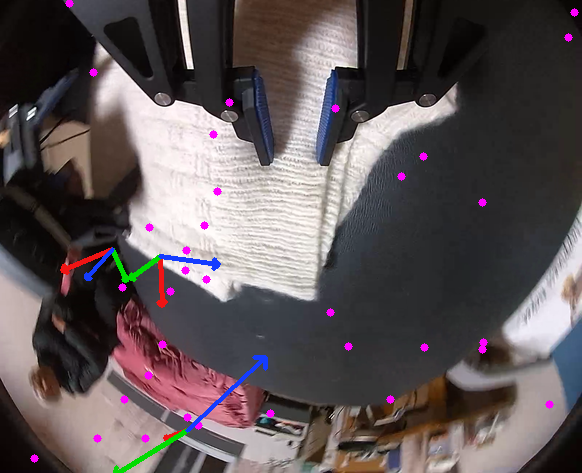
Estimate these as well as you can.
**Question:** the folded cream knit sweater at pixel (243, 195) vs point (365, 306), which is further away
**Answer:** point (365, 306)

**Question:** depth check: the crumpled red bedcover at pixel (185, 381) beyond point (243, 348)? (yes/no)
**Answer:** yes

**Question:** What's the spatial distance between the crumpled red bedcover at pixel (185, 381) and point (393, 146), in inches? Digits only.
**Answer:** 35.4

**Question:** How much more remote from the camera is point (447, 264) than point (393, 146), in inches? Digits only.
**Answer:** 1.1

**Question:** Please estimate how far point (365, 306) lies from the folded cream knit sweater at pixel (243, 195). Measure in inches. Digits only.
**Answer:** 5.8

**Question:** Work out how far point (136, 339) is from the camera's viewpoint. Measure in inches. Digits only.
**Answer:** 23.1

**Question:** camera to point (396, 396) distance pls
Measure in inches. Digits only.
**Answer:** 11.5

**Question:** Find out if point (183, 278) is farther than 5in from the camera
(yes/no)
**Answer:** yes

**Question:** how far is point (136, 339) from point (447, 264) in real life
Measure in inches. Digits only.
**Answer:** 36.9

